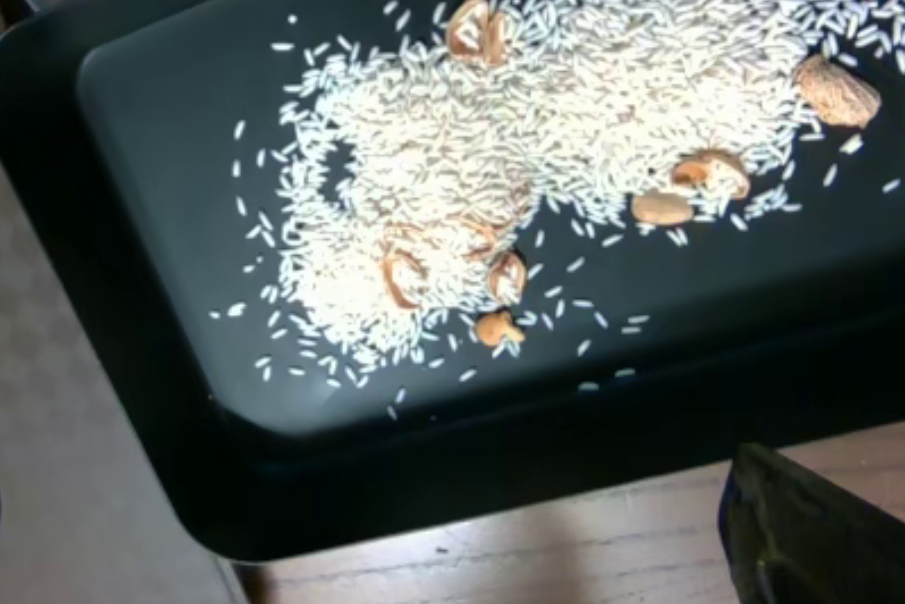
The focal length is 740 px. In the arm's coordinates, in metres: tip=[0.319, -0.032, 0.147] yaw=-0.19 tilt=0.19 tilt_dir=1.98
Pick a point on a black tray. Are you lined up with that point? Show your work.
Black tray: pixel (878, 312)
Spot straight below the gripper: (402, 218)
Gap right in the picture ≈ 0.155 m
Gap up in the picture ≈ -0.026 m
Picture right, in the arm's axes = (cos(yaw), sin(yaw)) = (cos(-0.19), sin(-0.19)) = (0.982, -0.189)
Picture up, in the arm's axes = (-sin(yaw), cos(yaw)) = (0.189, 0.982)
Move = gap right × picture right + gap up × picture up = 0.155 × (0.982, -0.189) + (-0.026) × (0.189, 0.982) = (0.147, -0.055) m
Target = tip + move = (0.319, -0.032) + (0.147, -0.055) = (0.466, -0.087) m
Distance to move = √(0.147² + (-0.055)²) = 0.157 m
Lined up (within 0.02 m)? 0.157 ≥ 0.02, so no
